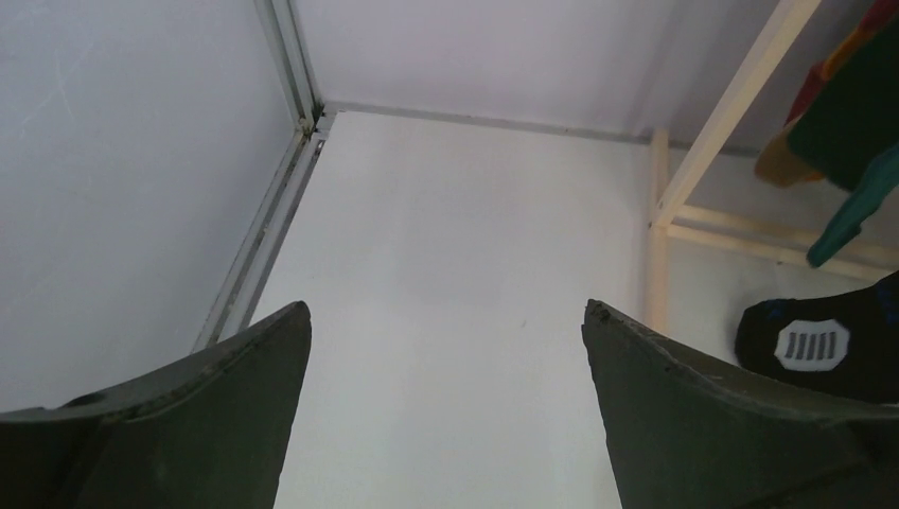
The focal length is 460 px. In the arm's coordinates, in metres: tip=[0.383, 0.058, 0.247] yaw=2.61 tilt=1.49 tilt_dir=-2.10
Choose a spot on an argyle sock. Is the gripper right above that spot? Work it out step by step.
Argyle sock: at (818, 344)
Going straight down, the gripper lands at: (443, 459)
Gap right in the image ≈ 0.276 m
Gap up in the image ≈ 0.067 m
Image right, in the arm's axes = (cos(yaw), sin(yaw)) = (cos(2.61), sin(2.61)) = (-0.862, 0.507)
Image up, in the arm's axes = (-sin(yaw), cos(yaw)) = (-0.507, -0.862)
Move = gap right * image right + gap up * image up = 0.276 * (-0.862, 0.507) + 0.067 * (-0.507, -0.862) = (-0.272, 0.082) m
Target = tip + move = (0.383, 0.058) + (-0.272, 0.082) = (0.111, 0.140) m
Distance to move = sqrt((-0.272)^2 + 0.082^2) = 0.284 m
Lined up (within 0.02 m)? 0.284 >= 0.02, so no
